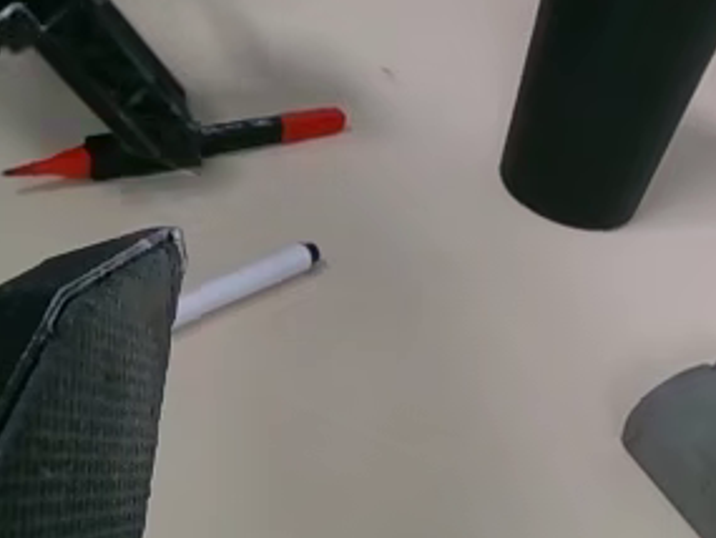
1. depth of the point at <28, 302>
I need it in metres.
0.075 metres, roughly.
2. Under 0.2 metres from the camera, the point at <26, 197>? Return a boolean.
false
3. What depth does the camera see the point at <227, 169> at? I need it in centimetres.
Looks like 37.2 centimetres.
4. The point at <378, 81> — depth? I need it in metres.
Roughly 0.455 metres from the viewpoint.
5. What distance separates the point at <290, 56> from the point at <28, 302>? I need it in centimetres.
Just about 39.6 centimetres.
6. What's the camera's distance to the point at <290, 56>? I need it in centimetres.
Around 45.8 centimetres.
